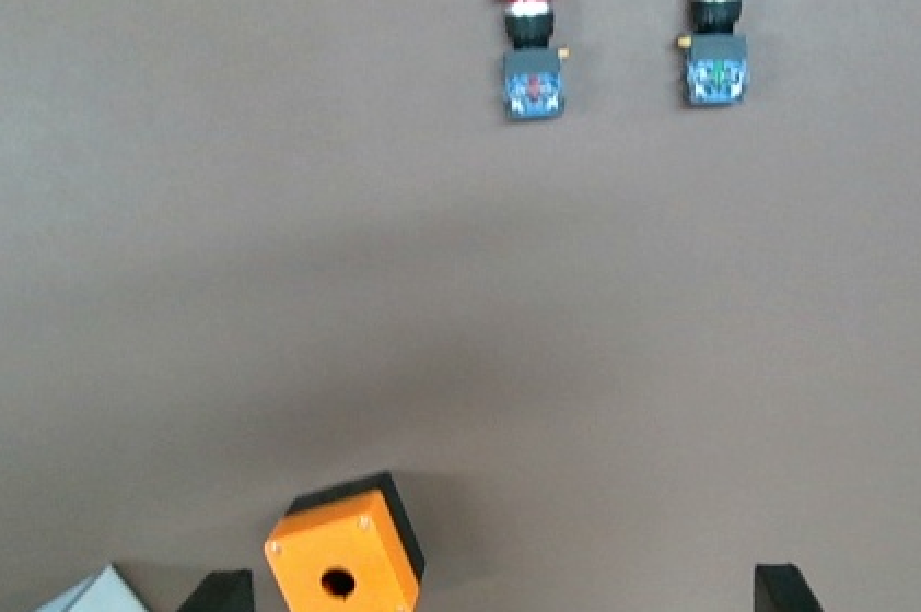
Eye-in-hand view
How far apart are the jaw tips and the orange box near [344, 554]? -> I estimate 39.9 centimetres.
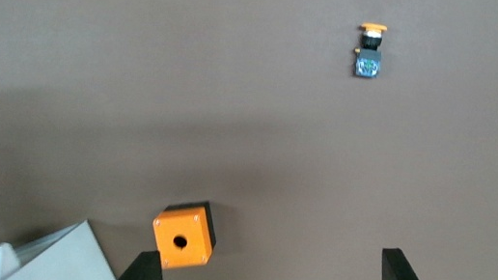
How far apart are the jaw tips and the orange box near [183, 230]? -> I estimate 44.3 centimetres.
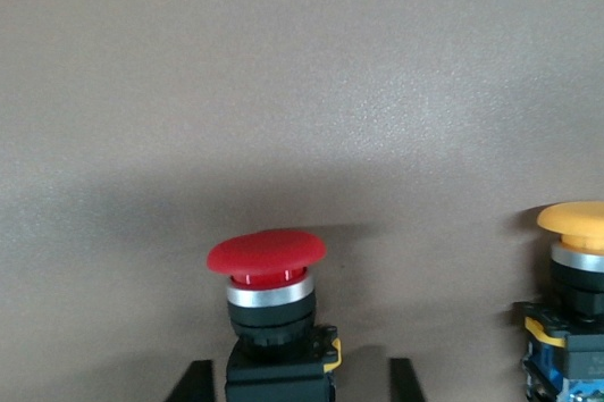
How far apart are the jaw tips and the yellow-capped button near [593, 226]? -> I estimate 11.3 centimetres.
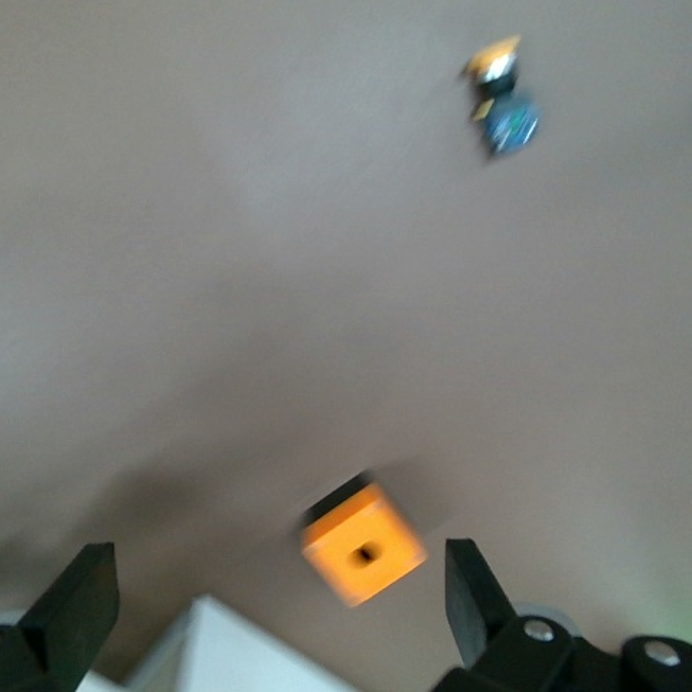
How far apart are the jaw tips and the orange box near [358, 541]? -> I estimate 35.3 centimetres.
